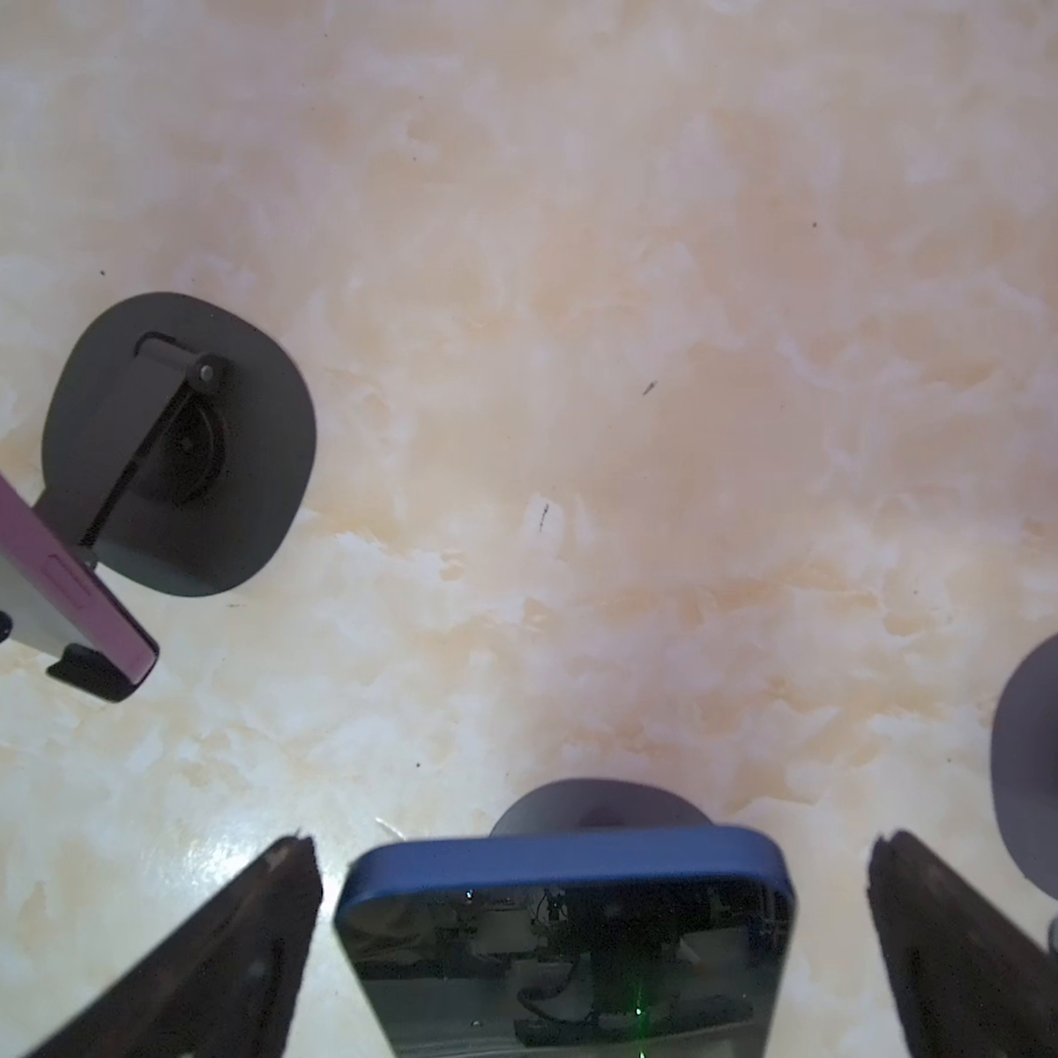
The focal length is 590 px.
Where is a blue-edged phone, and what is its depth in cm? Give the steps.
Position in the image: (591, 942)
Edge pixels: (341, 942), (788, 942)
Apparent size = 788 - 341 = 447 px
Physical size ≈ 6.9 cm
Distance = focal length · physical size / apparent size = 590 · 6.9 / 447 = 9.1 cm
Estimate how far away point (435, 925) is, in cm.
9.0
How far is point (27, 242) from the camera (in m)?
0.18
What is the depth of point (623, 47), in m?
0.17
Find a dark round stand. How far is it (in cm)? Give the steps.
Position in the image: (179, 435)
Edge pixels: (121, 573), (235, 317)
Apparent size = √((235 - 121)² + (573 - 317)²) = 280 px
Physical size ≈ 8.2 cm
Distance = focal length · physical size / apparent size = 590 · 8.2 / 280 = 17.3 cm
